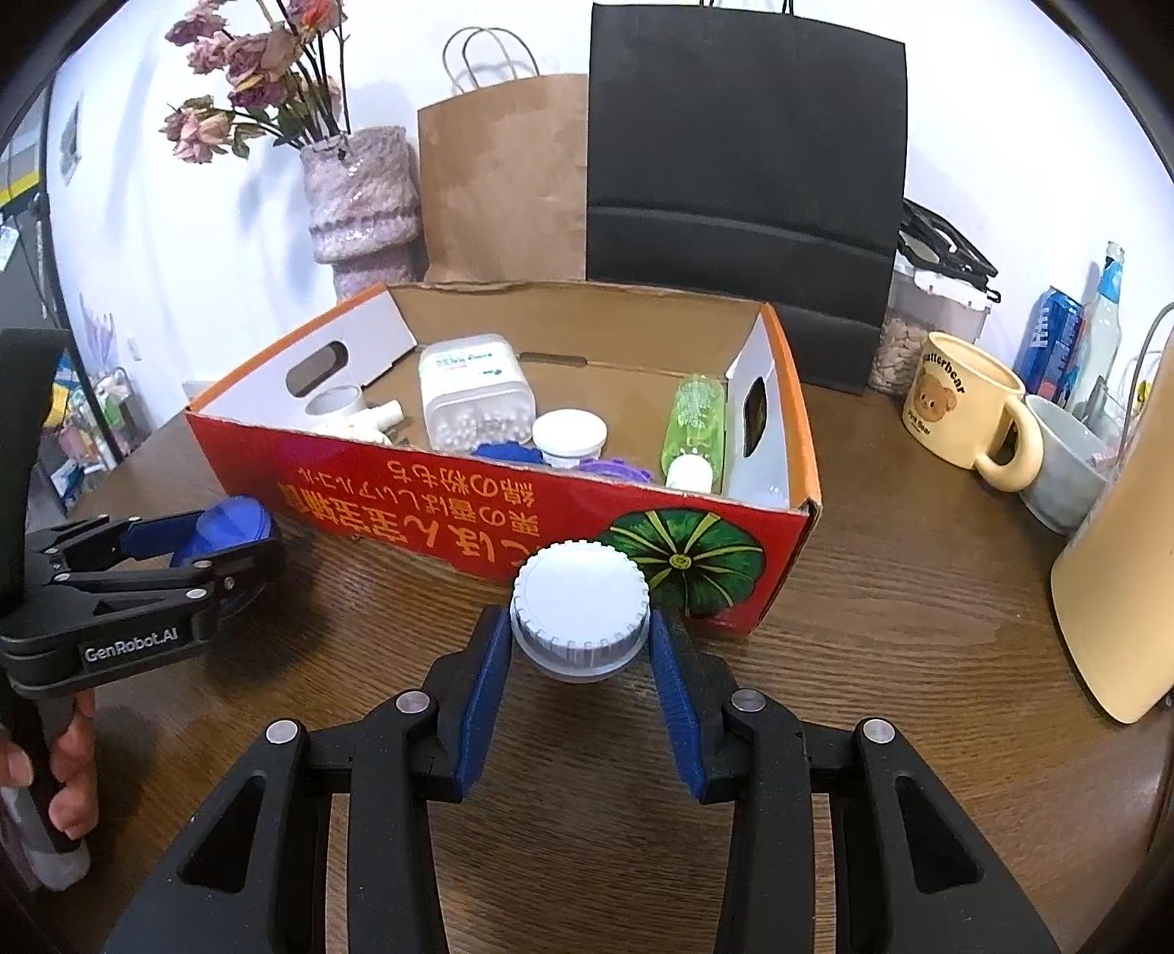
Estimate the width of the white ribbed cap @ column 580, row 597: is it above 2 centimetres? Yes.
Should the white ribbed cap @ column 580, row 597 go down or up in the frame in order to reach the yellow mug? Up.
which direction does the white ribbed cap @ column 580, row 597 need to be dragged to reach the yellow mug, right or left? Right.
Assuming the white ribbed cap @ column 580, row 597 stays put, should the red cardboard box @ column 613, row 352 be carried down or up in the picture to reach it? Down.
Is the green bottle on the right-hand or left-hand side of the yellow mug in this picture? Left.
